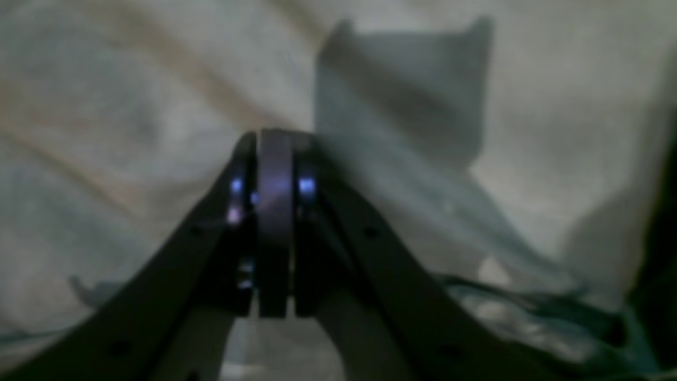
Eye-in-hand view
(1) Tell which is farther away: point (159, 281) or point (369, 209).
Solution: Point (369, 209).
(2) Work out how far point (2, 50) is from the camera's viewpoint. Round it.
Solution: About 4 in.
(3) I want to know how far point (218, 220) is from the camera. Round it.
Solution: About 3 in.
(4) Tell me the distance from the camera to point (201, 156). Round it.
Solution: About 4 in.
